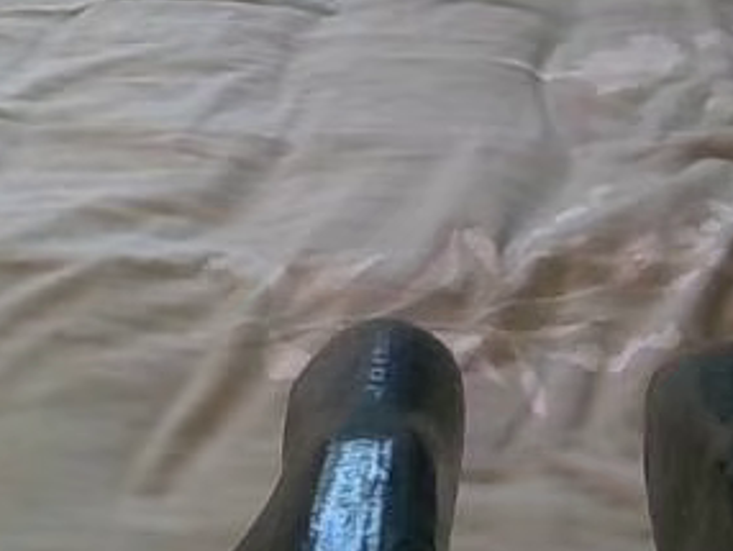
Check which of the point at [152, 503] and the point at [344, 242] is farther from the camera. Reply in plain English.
Of the point at [152, 503] and the point at [344, 242], the one with the larger depth is the point at [344, 242].
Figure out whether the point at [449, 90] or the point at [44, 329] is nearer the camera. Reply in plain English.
Comparing the point at [44, 329] and the point at [449, 90], the smaller distance from the camera belongs to the point at [44, 329].
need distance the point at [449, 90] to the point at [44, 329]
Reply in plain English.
The estimated distance from the point at [44, 329] to the point at [449, 90] is 24.3 cm.
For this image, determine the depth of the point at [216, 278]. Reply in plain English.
The point at [216, 278] has a depth from the camera of 45.9 cm.
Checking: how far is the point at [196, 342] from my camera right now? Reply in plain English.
The point at [196, 342] is at a depth of 43.3 cm.
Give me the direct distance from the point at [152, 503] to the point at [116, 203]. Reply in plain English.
The distance from the point at [152, 503] to the point at [116, 203] is 17.5 cm.
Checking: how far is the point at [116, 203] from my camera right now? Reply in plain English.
The point at [116, 203] sits 50.3 cm from the camera.
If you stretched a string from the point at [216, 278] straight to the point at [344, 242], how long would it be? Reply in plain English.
distance from the point at [216, 278] to the point at [344, 242] is roughly 5.9 cm
